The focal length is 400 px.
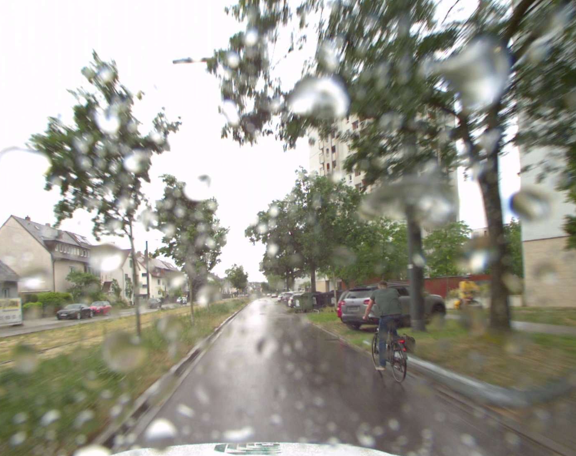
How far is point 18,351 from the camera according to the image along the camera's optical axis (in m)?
11.5

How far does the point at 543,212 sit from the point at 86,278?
45.2m

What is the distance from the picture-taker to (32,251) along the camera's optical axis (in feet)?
148

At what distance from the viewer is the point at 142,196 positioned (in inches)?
355

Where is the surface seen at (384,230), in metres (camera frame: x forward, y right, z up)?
(37.88, 8.37, -0.36)

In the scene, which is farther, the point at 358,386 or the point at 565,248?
the point at 565,248

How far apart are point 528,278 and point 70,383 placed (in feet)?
67.8

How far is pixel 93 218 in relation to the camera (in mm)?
8381

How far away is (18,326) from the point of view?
24.8m

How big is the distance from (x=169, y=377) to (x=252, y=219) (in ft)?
84.9

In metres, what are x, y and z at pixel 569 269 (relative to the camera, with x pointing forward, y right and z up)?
(18.70, 11.87, -1.86)

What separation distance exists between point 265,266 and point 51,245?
90.5ft

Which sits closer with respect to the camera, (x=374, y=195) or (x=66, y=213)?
(x=66, y=213)

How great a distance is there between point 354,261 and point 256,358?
28.4 m

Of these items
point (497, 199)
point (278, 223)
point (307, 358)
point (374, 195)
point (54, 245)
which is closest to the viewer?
point (497, 199)

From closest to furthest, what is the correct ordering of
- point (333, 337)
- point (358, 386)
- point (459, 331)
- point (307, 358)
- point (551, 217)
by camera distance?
point (358, 386) → point (307, 358) → point (459, 331) → point (333, 337) → point (551, 217)

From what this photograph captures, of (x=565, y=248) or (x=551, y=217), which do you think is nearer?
(x=565, y=248)

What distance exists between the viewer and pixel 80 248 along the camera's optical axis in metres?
54.1

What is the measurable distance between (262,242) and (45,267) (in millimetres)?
31389

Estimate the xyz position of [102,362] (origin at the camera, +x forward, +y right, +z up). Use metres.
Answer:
(6.10, -3.08, -2.16)

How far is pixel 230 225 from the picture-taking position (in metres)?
21.9

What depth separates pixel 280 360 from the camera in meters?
8.56

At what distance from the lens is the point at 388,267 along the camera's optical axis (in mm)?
35519
